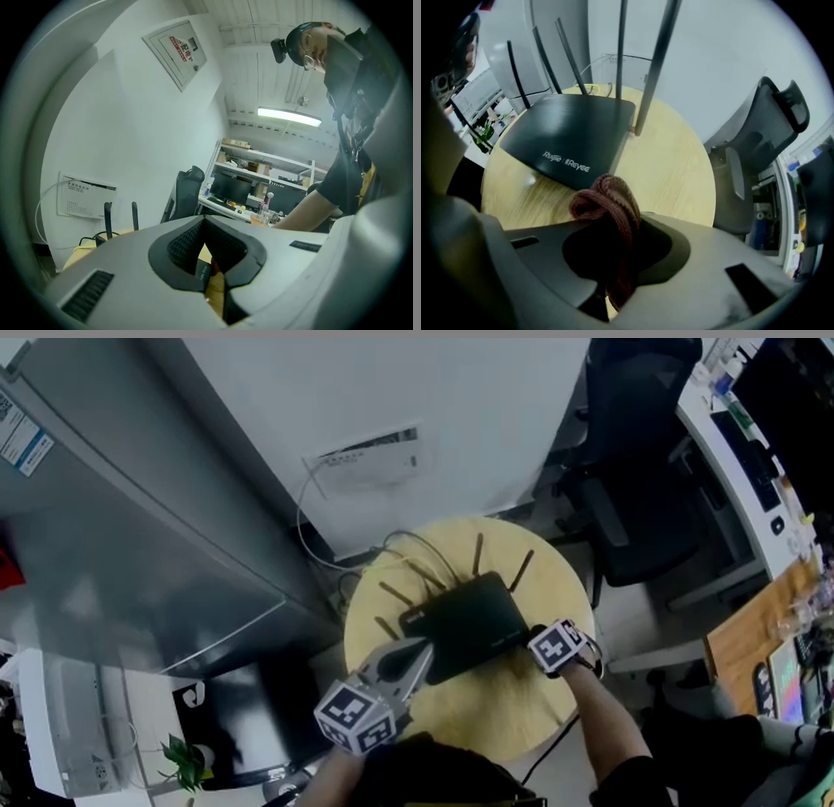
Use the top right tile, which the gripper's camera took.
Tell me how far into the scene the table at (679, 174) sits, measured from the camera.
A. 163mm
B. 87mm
A.
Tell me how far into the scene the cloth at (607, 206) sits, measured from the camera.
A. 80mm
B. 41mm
A.
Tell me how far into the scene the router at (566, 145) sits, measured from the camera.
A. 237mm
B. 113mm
B.
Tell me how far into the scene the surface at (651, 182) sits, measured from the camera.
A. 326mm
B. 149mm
B.
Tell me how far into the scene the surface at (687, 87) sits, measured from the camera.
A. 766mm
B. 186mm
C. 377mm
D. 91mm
C.
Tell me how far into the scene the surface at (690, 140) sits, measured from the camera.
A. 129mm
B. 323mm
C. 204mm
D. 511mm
C.
